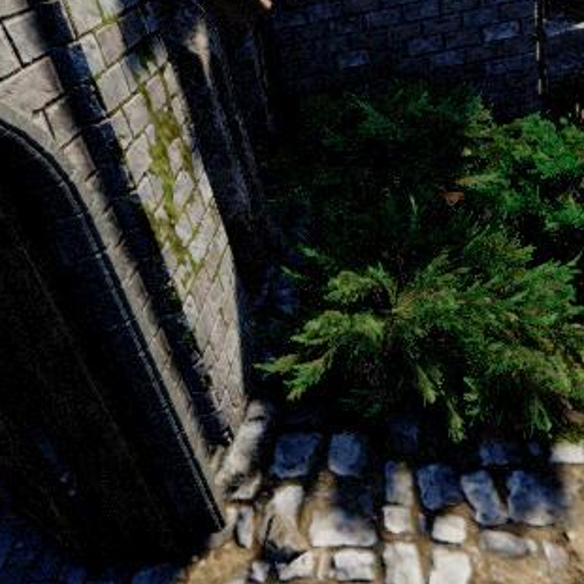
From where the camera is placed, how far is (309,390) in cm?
436

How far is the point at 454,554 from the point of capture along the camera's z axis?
11.2 feet

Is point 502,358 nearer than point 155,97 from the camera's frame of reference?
No

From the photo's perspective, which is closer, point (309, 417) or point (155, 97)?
point (155, 97)

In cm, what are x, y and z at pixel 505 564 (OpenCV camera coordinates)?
(110, 134, 334)

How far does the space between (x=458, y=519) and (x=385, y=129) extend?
2.97 m

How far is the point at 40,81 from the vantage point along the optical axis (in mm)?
2417

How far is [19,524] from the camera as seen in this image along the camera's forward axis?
4.04 m

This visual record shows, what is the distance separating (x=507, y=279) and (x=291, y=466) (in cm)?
208

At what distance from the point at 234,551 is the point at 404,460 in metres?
1.09

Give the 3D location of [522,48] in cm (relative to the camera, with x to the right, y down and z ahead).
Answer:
(246, -260, 595)

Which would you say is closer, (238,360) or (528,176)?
(238,360)

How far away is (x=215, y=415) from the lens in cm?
380

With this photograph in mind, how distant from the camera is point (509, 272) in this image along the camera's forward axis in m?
4.47

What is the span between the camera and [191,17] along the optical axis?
163 inches

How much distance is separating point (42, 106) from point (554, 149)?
4949 millimetres

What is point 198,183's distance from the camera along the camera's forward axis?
12.3 feet

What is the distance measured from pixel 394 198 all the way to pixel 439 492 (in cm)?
226

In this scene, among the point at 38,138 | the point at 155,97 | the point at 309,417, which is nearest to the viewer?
the point at 38,138

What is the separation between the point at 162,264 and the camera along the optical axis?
126 inches

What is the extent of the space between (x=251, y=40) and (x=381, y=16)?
5.10 feet

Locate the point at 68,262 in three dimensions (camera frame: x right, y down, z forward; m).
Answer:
(-0.98, -0.15, 2.70)

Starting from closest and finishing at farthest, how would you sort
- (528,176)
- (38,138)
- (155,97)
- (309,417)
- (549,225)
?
(38,138)
(155,97)
(309,417)
(549,225)
(528,176)
